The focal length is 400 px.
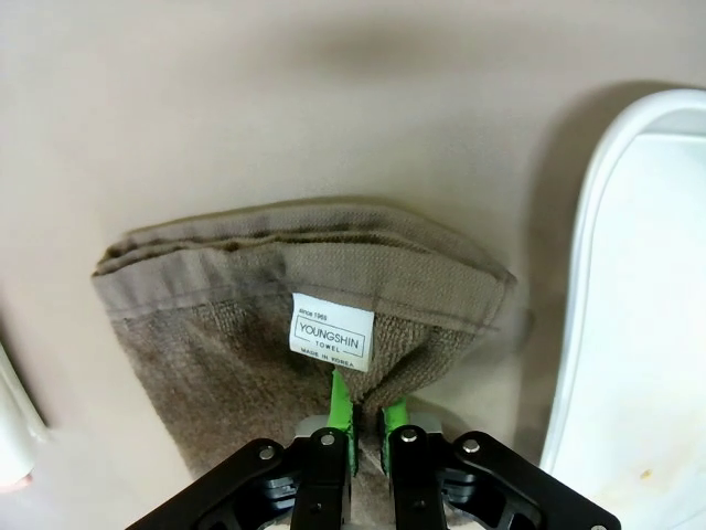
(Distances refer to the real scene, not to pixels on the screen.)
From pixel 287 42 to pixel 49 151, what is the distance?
113mm

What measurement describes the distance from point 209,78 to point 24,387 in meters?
0.221

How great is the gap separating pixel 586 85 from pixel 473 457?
0.415 feet

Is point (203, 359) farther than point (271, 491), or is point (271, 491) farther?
point (203, 359)

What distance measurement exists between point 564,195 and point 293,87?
0.102 m

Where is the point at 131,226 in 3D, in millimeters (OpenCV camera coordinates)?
(-88, -18, 144)

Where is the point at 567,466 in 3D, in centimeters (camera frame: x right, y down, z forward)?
(11.5, 10.4, 17.8)

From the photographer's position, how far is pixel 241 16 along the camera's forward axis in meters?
0.113

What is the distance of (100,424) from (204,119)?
0.182m

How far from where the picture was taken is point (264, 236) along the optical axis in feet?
0.418

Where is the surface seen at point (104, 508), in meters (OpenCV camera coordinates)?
(-0.194, 0.184, 0.233)

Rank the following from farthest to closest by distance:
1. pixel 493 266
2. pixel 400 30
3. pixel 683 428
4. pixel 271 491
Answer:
pixel 683 428
pixel 493 266
pixel 400 30
pixel 271 491

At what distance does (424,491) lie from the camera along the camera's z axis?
8.1 centimetres

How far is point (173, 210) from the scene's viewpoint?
14.1 centimetres

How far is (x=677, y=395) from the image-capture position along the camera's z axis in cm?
16.1

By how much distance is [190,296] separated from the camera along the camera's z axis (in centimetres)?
12.7

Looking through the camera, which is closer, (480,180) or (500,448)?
(500,448)

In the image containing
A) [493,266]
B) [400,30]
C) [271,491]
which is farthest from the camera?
[493,266]

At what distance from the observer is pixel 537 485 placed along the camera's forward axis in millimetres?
80

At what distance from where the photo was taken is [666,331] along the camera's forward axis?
0.147 metres

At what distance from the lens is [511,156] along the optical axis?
127 mm

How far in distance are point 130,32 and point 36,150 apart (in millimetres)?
69
